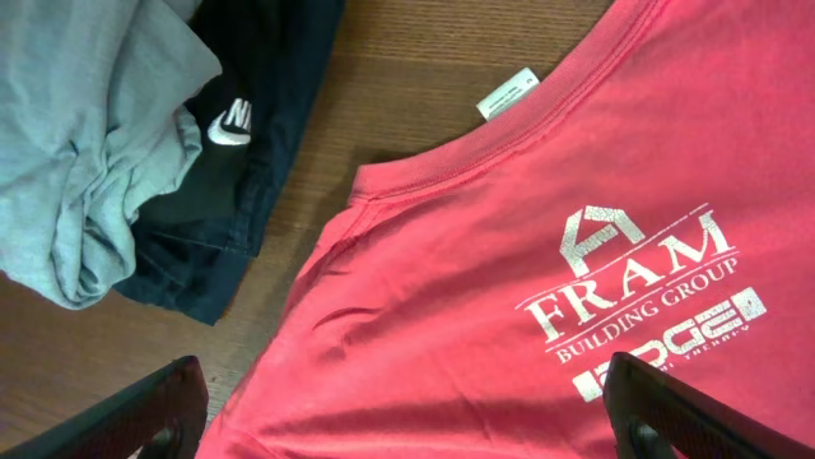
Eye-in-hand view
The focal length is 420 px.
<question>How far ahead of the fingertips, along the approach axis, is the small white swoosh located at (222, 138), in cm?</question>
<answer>approximately 13.2 centimetres</answer>
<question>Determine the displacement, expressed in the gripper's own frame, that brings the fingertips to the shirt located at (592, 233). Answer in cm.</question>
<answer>right: 9.7 centimetres, down: 2.4 centimetres and forward: 12.1 centimetres</answer>
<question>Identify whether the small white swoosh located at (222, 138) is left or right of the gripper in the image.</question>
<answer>left</answer>
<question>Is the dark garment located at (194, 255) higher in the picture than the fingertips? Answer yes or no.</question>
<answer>yes</answer>
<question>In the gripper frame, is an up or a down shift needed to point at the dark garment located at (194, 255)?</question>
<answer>down</answer>
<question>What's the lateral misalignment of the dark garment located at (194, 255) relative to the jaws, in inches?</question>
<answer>left: 4.8 inches</answer>
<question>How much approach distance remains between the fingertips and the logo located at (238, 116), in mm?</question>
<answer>approximately 139 millimetres</answer>
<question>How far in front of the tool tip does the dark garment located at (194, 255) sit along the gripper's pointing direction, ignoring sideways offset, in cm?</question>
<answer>approximately 13.3 centimetres</answer>
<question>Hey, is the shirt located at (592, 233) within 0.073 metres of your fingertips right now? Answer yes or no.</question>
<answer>no</answer>
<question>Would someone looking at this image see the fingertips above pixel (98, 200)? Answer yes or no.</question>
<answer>no</answer>
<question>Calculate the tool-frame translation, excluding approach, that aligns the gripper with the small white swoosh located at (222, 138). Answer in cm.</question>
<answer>left: 9.2 centimetres and up: 2.3 centimetres</answer>
